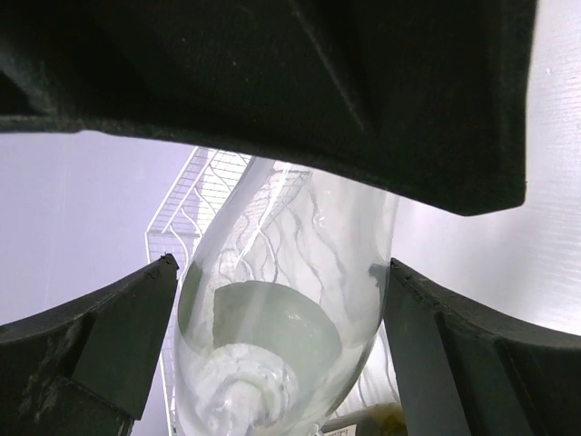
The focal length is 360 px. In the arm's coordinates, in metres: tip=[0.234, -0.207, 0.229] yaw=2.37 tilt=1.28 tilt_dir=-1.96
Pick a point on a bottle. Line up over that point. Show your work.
Bottle: pixel (382, 420)
Spot straight below the gripper: (496, 282)
Error right in the picture ≈ -0.073 m
Error up in the picture ≈ -0.104 m
Picture right, in the arm's axes = (cos(yaw), sin(yaw)) = (cos(2.37), sin(2.37)) = (-0.717, 0.697)
Picture up, in the arm's axes = (-sin(yaw), cos(yaw)) = (-0.697, -0.717)
Move = error right × picture right + error up × picture up = -0.073 × (-0.717, 0.697) + (-0.104) × (-0.697, -0.717) = (0.125, 0.024) m
Target = tip + move = (0.234, -0.207) + (0.125, 0.024) = (0.359, -0.183) m
Distance to move = √(0.125² + 0.024²) = 0.127 m
Already lined up (within 0.02 m)? 0.127 ≥ 0.02, so no
